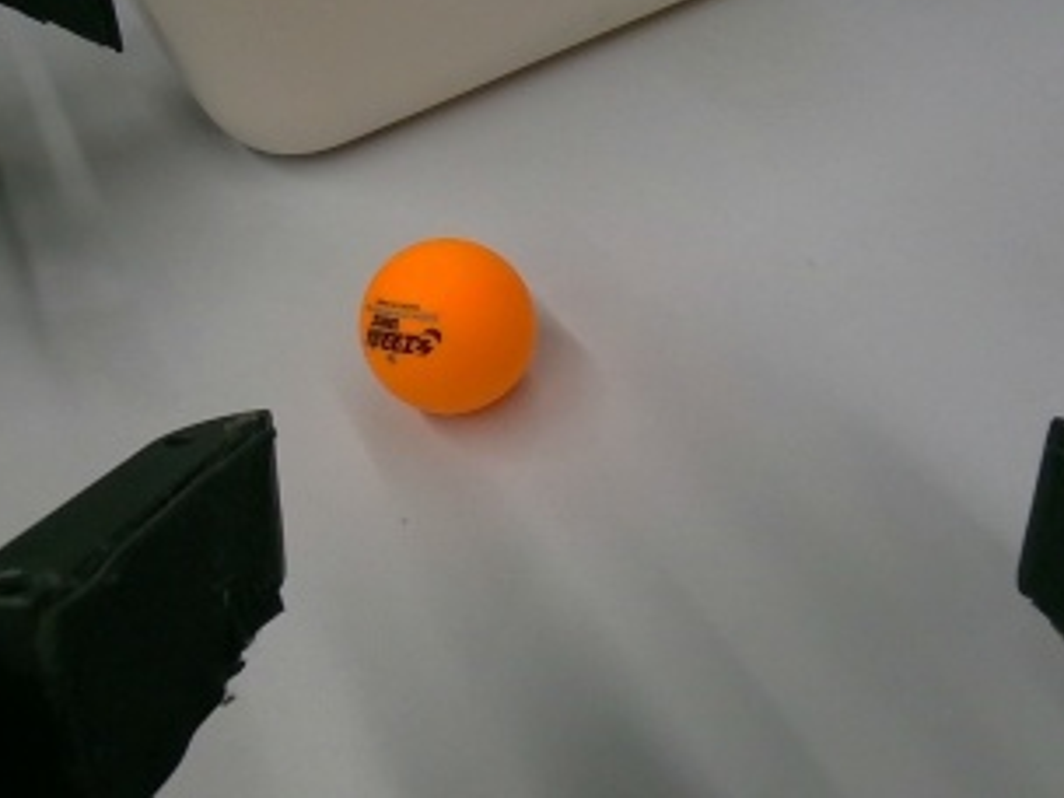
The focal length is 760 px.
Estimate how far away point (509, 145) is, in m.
0.253
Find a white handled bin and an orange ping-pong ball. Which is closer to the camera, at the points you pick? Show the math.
White handled bin: pixel (428, 26), depth ≈ 23.7 cm
Orange ping-pong ball: pixel (449, 327), depth ≈ 15.8 cm
Comparison: 15.8 < 23.7
Closer to the camera: orange ping-pong ball
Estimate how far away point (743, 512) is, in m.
0.164
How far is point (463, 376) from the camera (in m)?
0.163
